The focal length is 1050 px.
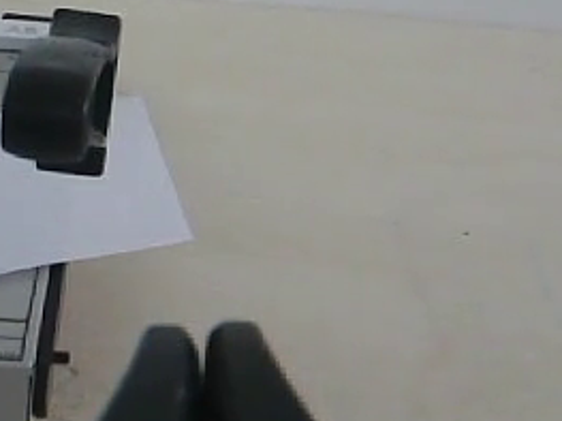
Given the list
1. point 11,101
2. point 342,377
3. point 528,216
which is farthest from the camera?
point 528,216

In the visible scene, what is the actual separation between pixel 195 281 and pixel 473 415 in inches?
4.66

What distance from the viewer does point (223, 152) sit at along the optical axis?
20.05 inches

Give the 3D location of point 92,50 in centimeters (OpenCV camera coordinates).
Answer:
(-4.2, -3.5, 22.9)

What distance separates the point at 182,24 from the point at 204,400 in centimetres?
53.0

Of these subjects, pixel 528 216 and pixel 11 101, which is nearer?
pixel 11 101

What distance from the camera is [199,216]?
46.7cm

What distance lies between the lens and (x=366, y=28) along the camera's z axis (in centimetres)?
64.1

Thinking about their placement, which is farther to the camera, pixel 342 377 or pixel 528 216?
pixel 528 216

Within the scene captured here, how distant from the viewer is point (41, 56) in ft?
0.690

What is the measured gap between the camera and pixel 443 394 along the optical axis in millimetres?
402

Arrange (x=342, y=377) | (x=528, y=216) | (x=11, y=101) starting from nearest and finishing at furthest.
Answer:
1. (x=11, y=101)
2. (x=342, y=377)
3. (x=528, y=216)

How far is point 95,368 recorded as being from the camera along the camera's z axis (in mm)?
387

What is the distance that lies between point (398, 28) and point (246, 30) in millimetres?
97

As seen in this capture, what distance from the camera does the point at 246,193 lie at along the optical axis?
48.6 cm

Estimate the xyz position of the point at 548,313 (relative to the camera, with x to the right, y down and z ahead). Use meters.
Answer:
(0.109, 0.041, 0.449)

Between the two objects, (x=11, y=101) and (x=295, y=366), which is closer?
(x=11, y=101)

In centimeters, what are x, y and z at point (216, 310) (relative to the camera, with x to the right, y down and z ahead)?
(-2.5, 3.9, 42.0)

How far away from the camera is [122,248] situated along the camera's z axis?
39.0cm

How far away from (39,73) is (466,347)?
0.264 meters

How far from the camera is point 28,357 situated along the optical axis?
335 mm

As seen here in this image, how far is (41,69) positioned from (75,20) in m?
0.082

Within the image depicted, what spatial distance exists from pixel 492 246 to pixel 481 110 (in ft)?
0.397
